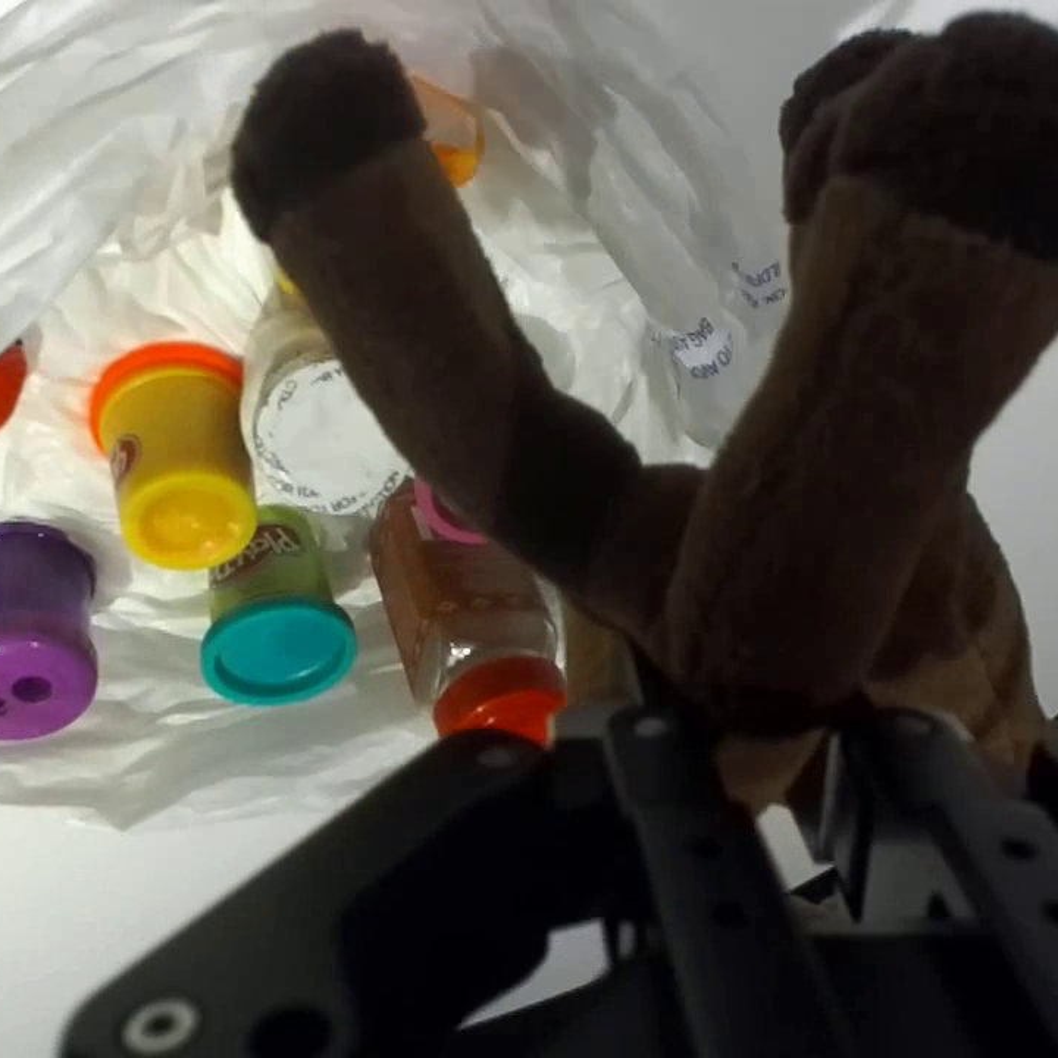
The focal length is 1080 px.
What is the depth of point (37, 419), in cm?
32.7
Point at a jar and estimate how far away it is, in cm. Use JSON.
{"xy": [465, 604], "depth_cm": 34.0}
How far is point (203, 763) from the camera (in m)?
0.36
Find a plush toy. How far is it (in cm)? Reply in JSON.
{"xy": [797, 575], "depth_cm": 12.5}
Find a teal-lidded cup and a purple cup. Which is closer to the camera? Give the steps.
Teal-lidded cup: pixel (281, 637), depth ≈ 35.1 cm
Purple cup: pixel (13, 663), depth ≈ 31.7 cm
Compare the depths: 31.7 < 35.1
Closer: purple cup
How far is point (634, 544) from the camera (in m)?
0.15
